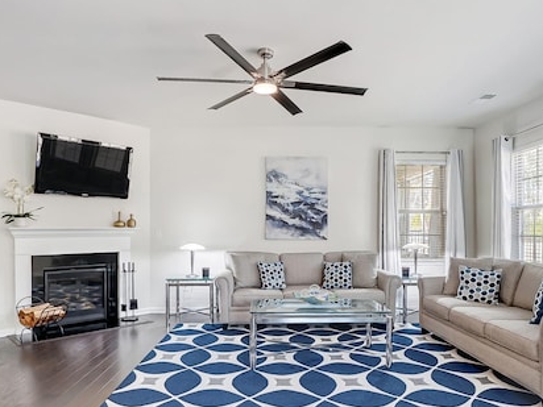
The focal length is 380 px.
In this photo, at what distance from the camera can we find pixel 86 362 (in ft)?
11.3

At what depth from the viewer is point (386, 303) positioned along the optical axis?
4672 millimetres

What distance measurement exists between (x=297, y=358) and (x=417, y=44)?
9.77 feet

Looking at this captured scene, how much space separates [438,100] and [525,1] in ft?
6.76

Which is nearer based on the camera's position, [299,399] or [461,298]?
[299,399]

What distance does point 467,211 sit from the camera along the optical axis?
5.86 m

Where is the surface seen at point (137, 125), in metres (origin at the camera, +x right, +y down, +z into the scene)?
(-1.96, -1.12, 5.62)

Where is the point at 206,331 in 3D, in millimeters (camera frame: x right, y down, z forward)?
(-786, 1552, 4472)

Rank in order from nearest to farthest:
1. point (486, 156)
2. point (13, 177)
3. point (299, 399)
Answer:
point (299, 399), point (13, 177), point (486, 156)

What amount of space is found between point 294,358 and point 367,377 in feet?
2.38

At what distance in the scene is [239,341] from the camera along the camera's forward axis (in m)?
4.06

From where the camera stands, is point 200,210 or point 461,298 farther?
point 200,210

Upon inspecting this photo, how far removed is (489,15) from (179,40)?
7.67 feet

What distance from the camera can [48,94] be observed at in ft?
14.3

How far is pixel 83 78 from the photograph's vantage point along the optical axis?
3.91m

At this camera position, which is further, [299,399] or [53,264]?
[53,264]

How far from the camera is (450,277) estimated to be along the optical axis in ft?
14.6

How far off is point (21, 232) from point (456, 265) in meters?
5.15

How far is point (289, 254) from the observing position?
5.35 metres

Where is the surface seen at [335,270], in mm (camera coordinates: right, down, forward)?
(863, 917, 5063)

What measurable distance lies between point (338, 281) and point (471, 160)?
9.65 ft

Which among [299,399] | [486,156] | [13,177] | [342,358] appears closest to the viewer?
[299,399]

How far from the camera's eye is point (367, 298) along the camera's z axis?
181 inches
